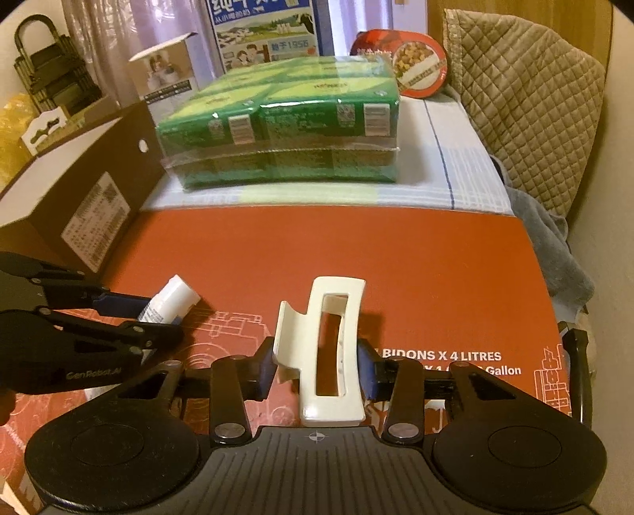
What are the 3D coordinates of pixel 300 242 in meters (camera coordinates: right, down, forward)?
(-0.014, -0.028, 0.262)

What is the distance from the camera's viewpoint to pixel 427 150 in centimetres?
33.4

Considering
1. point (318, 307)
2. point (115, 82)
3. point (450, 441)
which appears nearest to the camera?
point (450, 441)

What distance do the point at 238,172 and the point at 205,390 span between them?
27.8 cm

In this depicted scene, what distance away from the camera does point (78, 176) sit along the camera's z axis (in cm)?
22.5

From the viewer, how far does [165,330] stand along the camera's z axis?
0.603 ft

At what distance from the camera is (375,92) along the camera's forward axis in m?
0.24

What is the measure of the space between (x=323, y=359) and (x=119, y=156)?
0.34m

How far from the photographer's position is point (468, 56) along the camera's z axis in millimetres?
407

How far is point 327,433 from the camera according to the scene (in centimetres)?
5.8

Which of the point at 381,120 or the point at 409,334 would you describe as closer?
the point at 409,334

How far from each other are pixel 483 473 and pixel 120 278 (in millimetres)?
332

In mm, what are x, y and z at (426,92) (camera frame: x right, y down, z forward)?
(193, -319, 428)

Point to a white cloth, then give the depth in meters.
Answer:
(455,170), 0.303 meters

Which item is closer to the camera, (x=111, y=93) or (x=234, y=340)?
(x=234, y=340)

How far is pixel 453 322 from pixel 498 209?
0.478 feet

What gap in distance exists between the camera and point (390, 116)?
0.772 feet

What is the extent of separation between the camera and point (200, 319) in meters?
0.22
